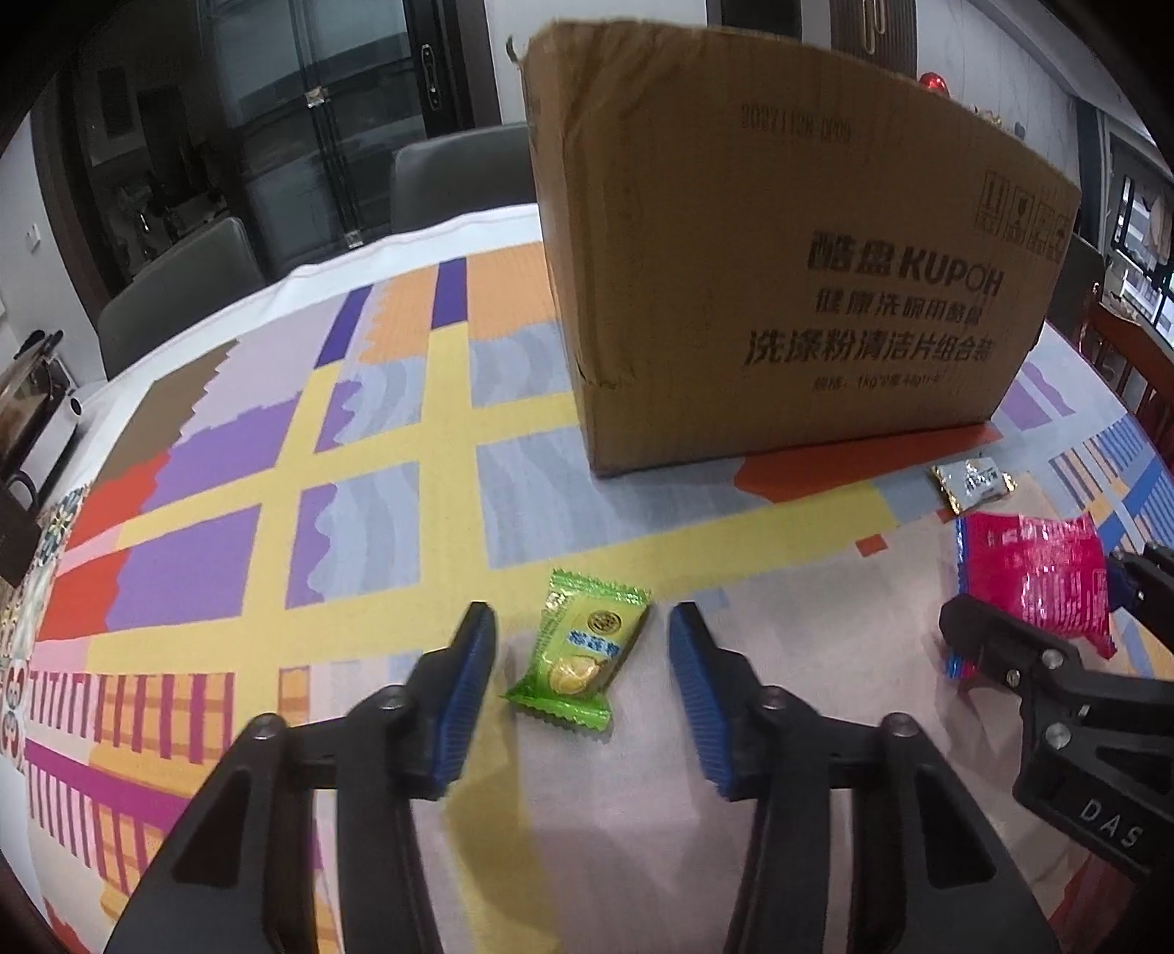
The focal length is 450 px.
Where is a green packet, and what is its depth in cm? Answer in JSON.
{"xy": [588, 627], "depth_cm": 12.6}
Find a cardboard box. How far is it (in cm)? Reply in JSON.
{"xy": [792, 246], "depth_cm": 10.1}
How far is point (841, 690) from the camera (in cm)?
11.4
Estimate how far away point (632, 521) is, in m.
0.16
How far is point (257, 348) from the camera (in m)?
0.30
